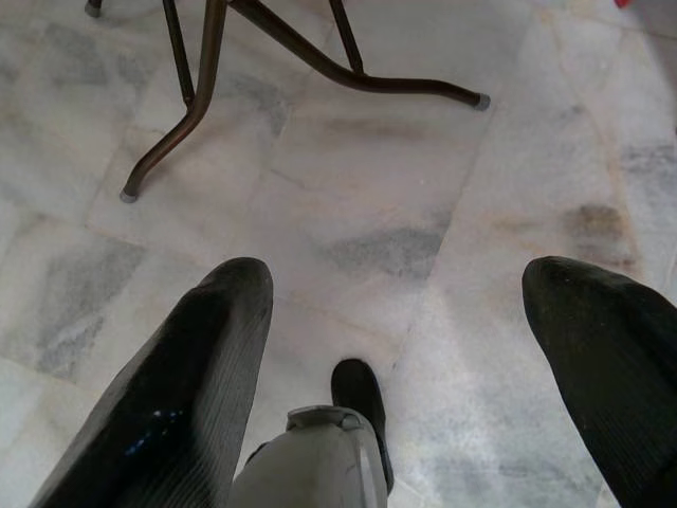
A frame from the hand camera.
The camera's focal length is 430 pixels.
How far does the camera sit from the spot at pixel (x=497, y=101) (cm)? I'd estimate 72.1 centimeters.
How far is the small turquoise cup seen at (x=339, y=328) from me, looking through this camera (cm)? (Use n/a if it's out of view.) n/a
